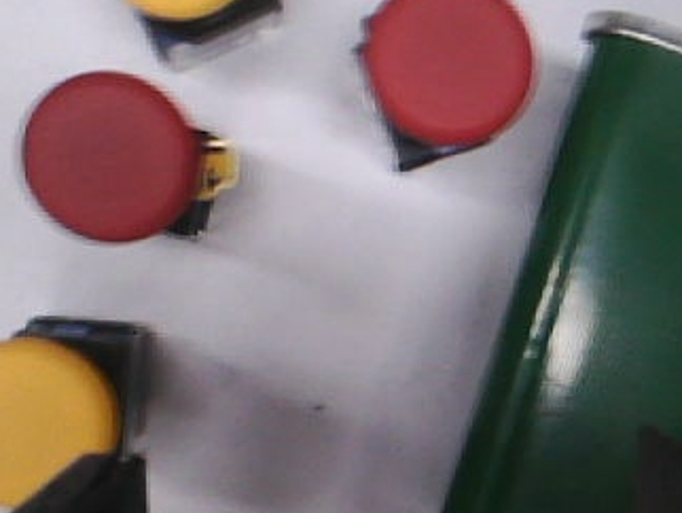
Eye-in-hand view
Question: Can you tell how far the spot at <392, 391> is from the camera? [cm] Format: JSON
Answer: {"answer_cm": 30.3}

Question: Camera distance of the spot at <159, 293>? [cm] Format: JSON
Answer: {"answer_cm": 30.2}

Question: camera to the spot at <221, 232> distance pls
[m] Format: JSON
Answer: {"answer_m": 0.302}

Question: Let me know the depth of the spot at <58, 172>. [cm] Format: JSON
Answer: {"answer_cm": 22.9}

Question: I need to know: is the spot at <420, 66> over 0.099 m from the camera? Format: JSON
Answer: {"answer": true}

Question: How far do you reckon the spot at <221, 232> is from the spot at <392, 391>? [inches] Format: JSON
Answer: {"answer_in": 2.7}

